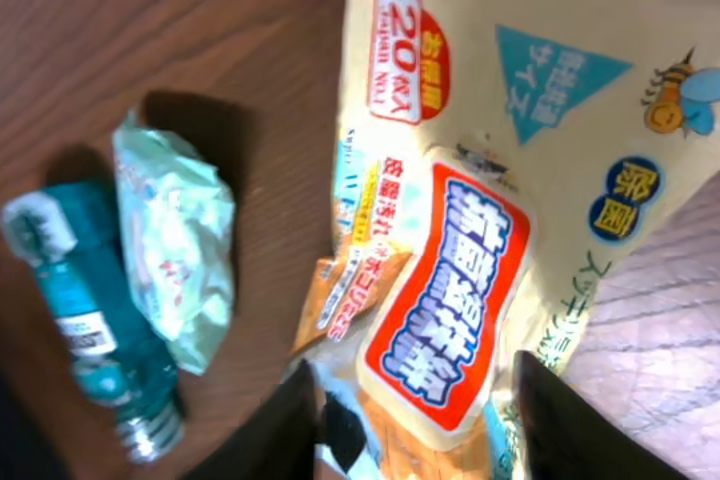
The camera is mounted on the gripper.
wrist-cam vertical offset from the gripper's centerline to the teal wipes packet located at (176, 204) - up: 8 mm
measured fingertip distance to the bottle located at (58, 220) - 225 mm
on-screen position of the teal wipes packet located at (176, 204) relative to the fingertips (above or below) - above
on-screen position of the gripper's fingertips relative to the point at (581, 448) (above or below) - above
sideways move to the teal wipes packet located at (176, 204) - left: 99 mm
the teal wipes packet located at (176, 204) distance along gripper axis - 101 mm
